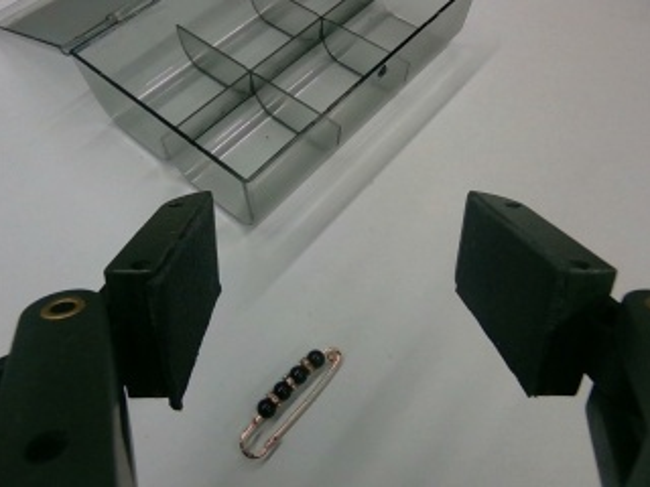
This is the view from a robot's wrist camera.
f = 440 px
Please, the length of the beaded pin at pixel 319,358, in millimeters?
54 millimeters
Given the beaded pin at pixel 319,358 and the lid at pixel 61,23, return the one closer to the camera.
the beaded pin
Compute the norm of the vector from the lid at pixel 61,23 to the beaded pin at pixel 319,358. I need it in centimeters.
27.8 centimeters
